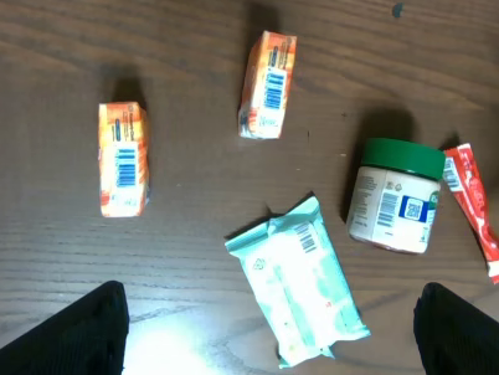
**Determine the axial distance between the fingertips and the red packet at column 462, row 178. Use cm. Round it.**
approximately 27 cm

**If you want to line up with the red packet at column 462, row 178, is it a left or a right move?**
right

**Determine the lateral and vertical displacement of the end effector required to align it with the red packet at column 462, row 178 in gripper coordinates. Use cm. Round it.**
right by 19 cm and down by 11 cm

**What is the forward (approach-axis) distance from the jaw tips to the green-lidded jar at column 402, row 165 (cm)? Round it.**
approximately 20 cm

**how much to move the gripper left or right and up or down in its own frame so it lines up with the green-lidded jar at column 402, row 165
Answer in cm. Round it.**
right by 10 cm and down by 7 cm

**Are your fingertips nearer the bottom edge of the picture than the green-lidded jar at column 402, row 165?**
yes

